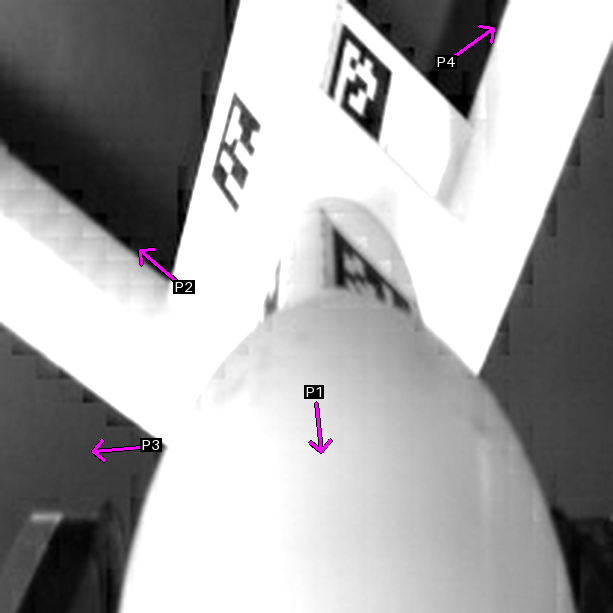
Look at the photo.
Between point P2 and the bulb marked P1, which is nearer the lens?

the bulb marked P1

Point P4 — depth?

~0.176 meters

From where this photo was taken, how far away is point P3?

~0.204 meters

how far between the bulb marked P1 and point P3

~0.182 meters

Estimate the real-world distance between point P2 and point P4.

~0.144 meters

